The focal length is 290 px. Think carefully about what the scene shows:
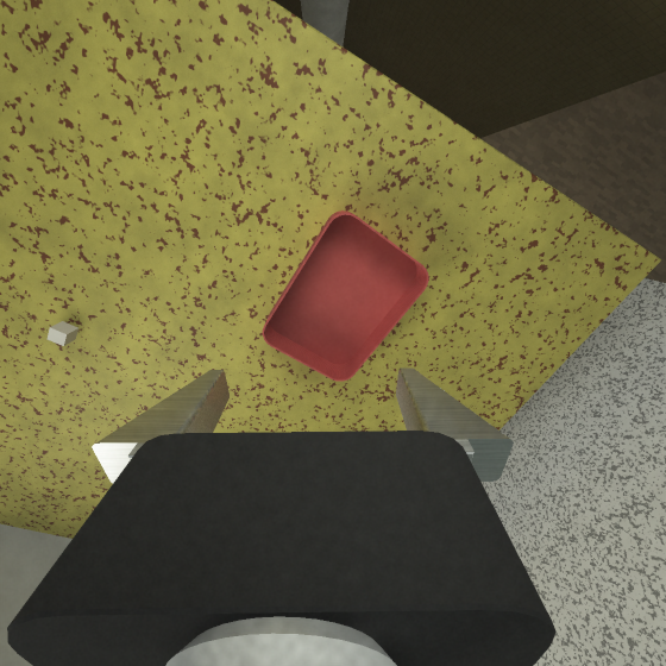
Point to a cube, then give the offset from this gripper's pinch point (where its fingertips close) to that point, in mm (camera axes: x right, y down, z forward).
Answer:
[62,333], offset (-330, -24, 219)

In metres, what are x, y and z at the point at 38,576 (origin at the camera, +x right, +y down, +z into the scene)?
(-0.530, 0.438, 0.515)

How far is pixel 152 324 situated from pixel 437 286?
0.38m

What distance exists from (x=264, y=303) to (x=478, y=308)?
285mm

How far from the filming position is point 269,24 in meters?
0.26

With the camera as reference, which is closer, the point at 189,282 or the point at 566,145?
the point at 189,282

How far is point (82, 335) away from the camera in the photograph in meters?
0.38

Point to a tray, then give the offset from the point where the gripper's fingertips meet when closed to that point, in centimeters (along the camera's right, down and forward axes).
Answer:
[344, 297], offset (2.5, -7.0, 22.7)

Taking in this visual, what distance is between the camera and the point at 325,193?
31.8cm

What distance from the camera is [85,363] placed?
0.40 meters

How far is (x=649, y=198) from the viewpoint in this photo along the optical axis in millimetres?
1164

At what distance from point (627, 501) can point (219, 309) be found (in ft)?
2.14

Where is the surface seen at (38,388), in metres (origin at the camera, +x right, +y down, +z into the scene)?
(-0.430, 0.081, 0.417)

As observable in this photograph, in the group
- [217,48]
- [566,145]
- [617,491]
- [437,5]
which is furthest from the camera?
[566,145]

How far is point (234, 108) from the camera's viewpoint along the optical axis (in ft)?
0.93

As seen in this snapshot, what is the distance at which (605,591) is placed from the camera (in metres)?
0.41

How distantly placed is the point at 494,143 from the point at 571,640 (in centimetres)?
134.9

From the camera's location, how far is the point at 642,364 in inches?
18.59

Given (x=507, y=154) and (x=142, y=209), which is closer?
(x=142, y=209)
